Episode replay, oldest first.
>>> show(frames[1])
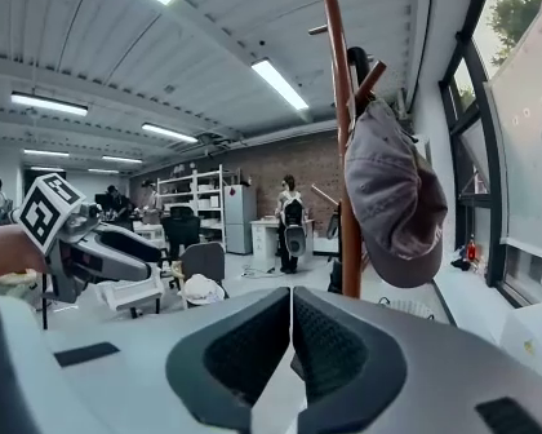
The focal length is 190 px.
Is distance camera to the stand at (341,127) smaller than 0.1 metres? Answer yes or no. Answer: No
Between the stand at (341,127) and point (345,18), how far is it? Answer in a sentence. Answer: As the crow flies, point (345,18) to the stand at (341,127) is 2.08 metres.
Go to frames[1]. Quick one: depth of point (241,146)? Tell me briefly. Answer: The depth of point (241,146) is 4.47 metres.
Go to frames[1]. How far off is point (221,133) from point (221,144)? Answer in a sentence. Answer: Taking depth into account, point (221,144) and point (221,133) are 0.37 metres apart.
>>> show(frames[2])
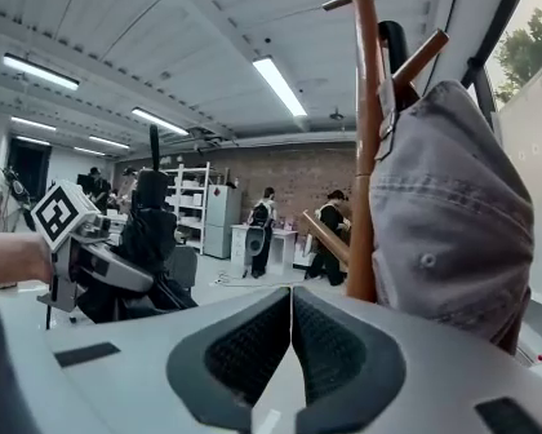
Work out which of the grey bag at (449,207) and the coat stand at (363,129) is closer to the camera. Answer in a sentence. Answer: In this photo, of the grey bag at (449,207) and the coat stand at (363,129), the one closer to the camera is the grey bag.
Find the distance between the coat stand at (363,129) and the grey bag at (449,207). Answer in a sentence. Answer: The grey bag at (449,207) lies at a distance from the coat stand at (363,129) of about 0.13 metres.
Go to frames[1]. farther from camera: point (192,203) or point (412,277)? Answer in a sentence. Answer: Between point (412,277) and point (192,203), the one that lies farther from the camera is point (192,203).
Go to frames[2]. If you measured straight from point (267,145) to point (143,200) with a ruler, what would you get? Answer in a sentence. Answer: Measured in 3D, the distance from point (267,145) to point (143,200) is 4.06 metres.
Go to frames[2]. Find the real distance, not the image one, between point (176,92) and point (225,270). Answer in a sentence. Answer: Measured in 3D, the distance from point (176,92) to point (225,270) is 3.18 metres.
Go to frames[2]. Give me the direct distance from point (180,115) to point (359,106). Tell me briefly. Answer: distance from point (180,115) to point (359,106) is roughly 4.01 metres
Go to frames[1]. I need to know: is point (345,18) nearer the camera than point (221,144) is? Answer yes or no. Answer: Yes
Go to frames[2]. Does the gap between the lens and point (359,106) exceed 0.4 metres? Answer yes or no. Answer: No
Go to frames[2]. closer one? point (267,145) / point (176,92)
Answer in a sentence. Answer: Looking at point (267,145) and point (176,92), the camera sits closer to point (176,92).
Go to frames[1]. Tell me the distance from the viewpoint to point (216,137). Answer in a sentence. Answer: Relative to the camera, point (216,137) sits at a depth of 4.34 metres.
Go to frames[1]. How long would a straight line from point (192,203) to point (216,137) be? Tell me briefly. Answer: Between point (192,203) and point (216,137), the distance is 1.74 metres.
